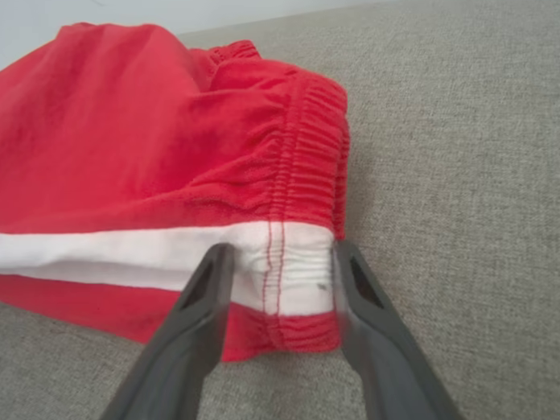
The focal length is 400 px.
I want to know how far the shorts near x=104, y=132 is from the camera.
Around 6.6 inches.
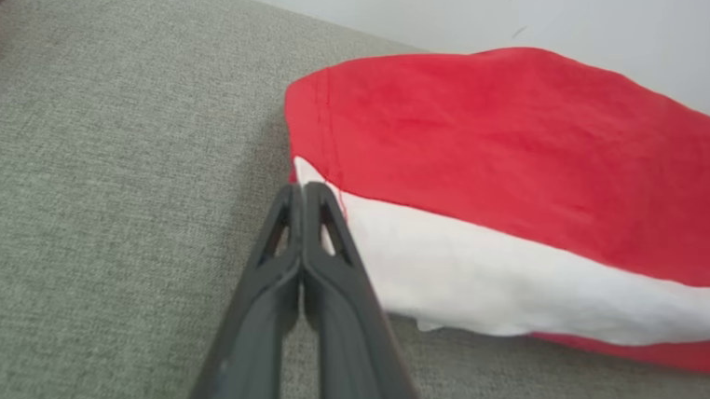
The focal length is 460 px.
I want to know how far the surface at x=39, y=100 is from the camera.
Around 6.4 inches.
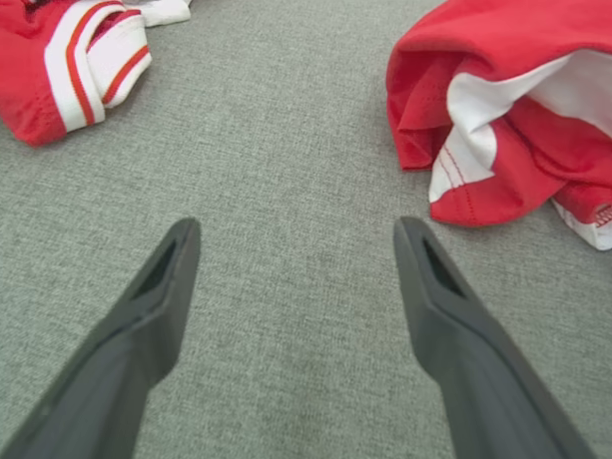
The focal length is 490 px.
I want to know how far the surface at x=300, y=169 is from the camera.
Around 8.0 inches.
